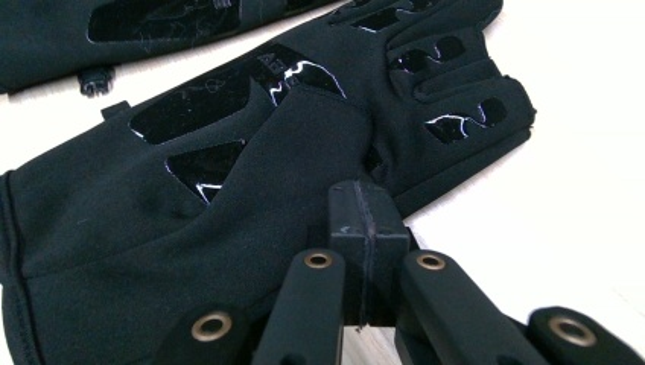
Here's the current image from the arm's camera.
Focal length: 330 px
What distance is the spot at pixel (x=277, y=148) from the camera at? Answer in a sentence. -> It's roughly 0.102 m from the lens.
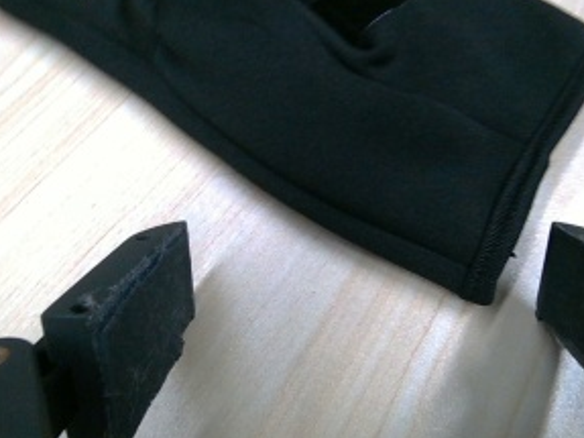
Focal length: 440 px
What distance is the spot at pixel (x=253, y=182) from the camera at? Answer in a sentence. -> It's roughly 0.121 m from the lens.
